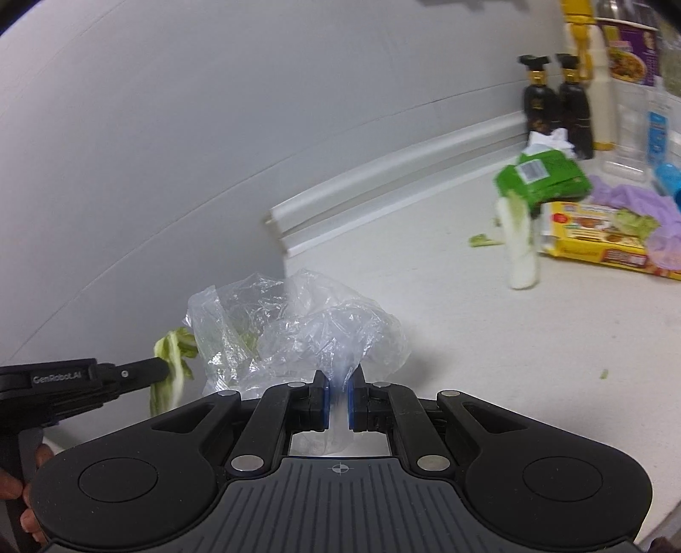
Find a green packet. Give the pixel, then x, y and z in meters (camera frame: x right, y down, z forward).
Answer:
[545,175], at (0.210, -0.126, 0.265)

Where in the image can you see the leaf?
(170,374)

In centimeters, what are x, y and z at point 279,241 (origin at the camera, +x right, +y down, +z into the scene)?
(-8.6, -7.4, 42.4)

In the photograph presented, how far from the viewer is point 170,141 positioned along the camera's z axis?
0.313 meters

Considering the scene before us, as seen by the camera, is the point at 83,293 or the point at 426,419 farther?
the point at 83,293

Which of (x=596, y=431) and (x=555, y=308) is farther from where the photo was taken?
(x=555, y=308)

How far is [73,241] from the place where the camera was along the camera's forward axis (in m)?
0.350

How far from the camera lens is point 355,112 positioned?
13.37 inches

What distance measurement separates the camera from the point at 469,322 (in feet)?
0.768

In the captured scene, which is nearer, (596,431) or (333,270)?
(596,431)

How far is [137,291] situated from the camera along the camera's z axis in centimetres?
42.7

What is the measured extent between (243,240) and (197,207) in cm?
7.9

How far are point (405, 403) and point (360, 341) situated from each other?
0.050 metres

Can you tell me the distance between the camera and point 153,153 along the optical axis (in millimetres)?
315

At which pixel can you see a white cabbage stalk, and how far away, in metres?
[522, 251], 0.258 metres

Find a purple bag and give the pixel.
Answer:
(639, 204)

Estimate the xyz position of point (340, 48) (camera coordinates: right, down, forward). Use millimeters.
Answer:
(-2, -285, 285)

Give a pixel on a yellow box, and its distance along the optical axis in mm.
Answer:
(596, 238), 206 mm

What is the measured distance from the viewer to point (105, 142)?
11.23 inches

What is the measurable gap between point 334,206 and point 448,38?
27.8cm

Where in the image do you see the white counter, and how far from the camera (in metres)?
[426, 289], 0.277 metres

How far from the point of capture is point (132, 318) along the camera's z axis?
0.455 metres

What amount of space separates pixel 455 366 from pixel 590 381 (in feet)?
0.328
